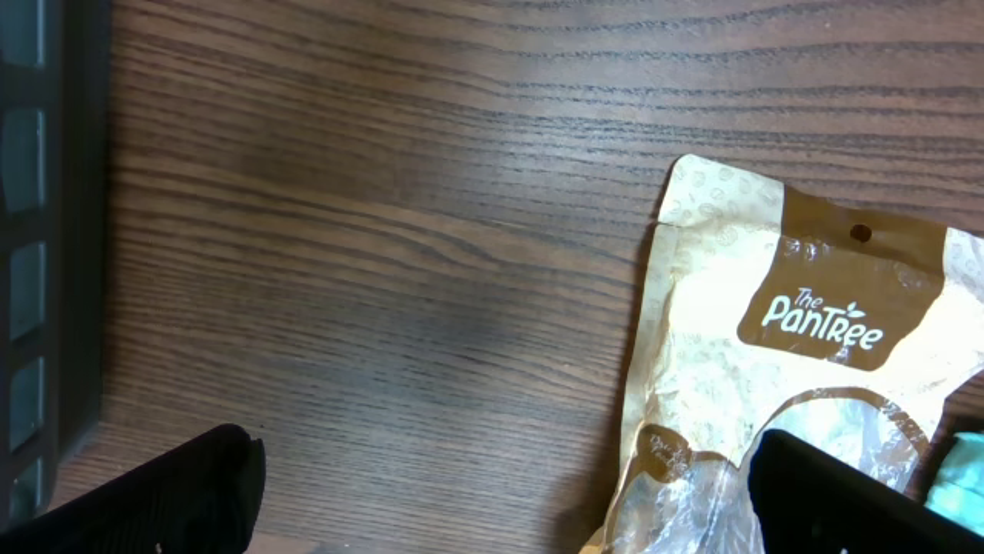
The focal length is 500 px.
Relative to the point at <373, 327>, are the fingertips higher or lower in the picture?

Lower

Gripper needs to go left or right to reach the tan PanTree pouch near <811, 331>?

Right

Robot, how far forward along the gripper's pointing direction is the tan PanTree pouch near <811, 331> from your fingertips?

About 9.6 cm

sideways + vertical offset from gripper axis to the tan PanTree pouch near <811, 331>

Right: 12.6 cm and down: 3.3 cm

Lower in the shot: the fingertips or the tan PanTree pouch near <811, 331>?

The fingertips

